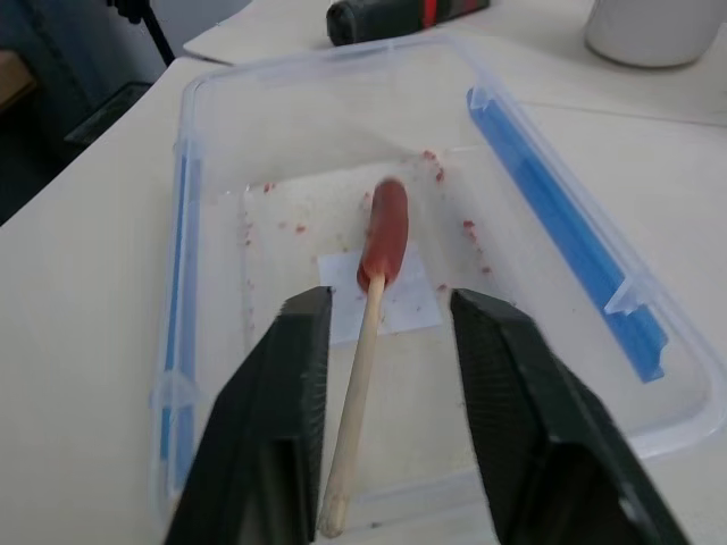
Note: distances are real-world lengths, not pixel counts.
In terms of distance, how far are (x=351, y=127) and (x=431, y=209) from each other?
72mm

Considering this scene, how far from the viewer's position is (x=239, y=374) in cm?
7.0

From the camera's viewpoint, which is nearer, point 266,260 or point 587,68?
point 266,260

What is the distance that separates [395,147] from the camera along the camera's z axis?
10.87 inches

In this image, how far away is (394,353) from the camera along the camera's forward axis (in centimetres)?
19.8

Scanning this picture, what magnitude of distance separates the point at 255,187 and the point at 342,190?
54mm

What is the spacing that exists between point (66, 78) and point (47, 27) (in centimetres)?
8.4

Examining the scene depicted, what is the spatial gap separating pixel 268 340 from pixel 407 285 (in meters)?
0.15

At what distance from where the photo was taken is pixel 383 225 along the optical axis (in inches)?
7.57

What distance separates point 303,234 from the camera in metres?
0.24

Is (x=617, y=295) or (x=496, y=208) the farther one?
(x=496, y=208)

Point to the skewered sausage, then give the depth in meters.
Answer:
(384, 233), 0.187 meters

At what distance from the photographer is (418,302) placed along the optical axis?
21.4 centimetres

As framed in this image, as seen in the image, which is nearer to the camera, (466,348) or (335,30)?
(466,348)

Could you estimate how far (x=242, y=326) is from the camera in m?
0.21

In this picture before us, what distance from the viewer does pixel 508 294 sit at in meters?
0.21

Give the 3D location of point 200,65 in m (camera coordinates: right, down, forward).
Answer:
(-0.141, -0.192, 0.403)

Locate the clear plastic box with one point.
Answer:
(226, 102)

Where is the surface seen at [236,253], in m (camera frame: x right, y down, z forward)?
(-0.064, -0.012, 0.240)

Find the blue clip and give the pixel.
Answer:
[568,217]
